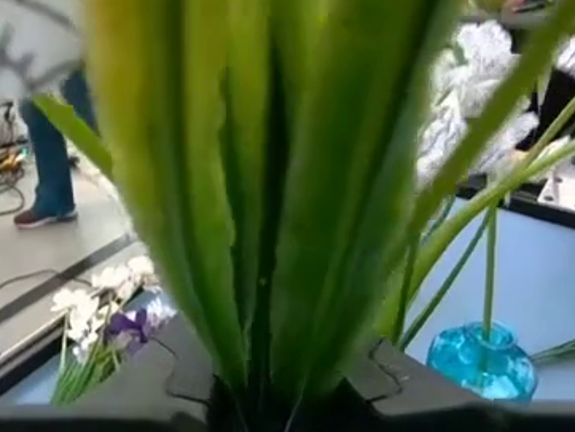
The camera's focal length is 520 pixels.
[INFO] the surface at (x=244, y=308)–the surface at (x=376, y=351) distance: 1.9 cm
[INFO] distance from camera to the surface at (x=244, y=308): 7.1 cm
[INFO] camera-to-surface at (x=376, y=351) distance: 7.4 cm
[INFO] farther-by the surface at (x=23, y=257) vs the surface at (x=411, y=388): 184.3 cm
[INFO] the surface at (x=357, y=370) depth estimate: 6.8 cm
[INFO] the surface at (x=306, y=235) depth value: 6.6 cm
